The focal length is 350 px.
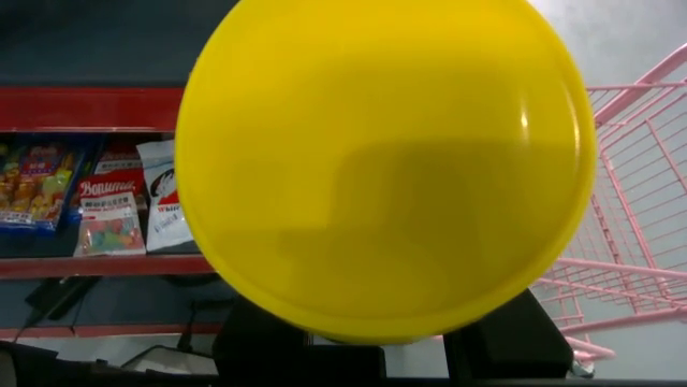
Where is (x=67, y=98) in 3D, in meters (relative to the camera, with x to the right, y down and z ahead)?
(-0.239, -0.082, 0.304)

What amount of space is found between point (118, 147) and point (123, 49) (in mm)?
524

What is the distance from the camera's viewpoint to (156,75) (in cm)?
31.2

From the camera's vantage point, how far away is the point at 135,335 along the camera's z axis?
102.7 cm

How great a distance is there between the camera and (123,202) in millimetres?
683

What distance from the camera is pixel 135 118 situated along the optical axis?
315mm

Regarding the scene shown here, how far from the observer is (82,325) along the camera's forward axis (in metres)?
0.977

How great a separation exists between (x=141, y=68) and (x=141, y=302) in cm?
90.0

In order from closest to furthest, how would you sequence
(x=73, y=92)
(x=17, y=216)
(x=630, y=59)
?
1. (x=73, y=92)
2. (x=17, y=216)
3. (x=630, y=59)

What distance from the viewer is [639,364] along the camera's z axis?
106.3cm

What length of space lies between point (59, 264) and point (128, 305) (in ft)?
1.267

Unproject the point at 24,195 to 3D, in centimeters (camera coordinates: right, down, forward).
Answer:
(-62.7, 0.5, 69.0)

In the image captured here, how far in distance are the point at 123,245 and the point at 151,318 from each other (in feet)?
1.394

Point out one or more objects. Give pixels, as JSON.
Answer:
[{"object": "cart", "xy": [644, 161]}]

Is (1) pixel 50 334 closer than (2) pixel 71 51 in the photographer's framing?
No

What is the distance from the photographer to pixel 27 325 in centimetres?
95.5

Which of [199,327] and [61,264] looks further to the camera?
[199,327]

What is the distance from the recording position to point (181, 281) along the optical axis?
1.037 metres
